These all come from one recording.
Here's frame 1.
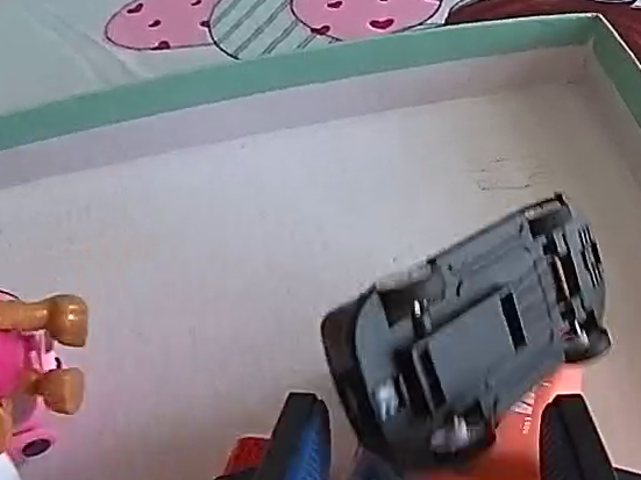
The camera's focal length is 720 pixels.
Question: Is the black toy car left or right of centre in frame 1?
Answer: Right

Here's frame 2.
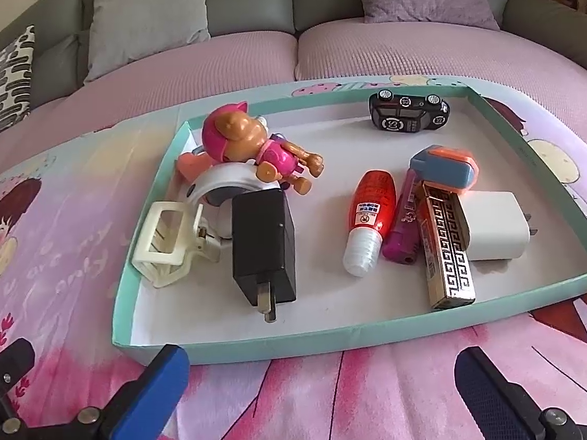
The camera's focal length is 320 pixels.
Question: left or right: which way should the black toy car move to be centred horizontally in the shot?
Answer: Left

